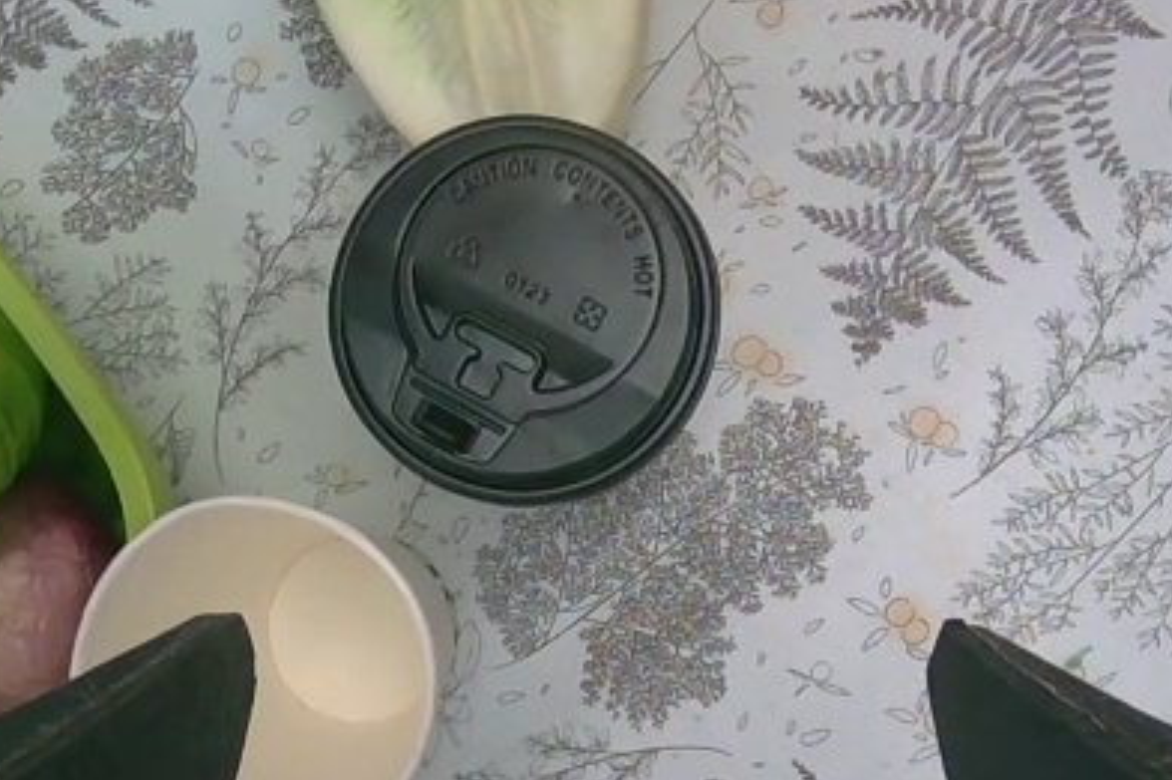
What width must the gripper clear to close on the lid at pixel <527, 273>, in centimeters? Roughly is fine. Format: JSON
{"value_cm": 9}
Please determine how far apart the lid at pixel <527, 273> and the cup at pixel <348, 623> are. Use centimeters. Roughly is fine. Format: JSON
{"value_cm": 16}
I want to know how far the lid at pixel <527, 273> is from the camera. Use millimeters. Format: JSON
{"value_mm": 262}
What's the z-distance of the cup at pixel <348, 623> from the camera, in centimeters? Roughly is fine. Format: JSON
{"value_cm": 38}
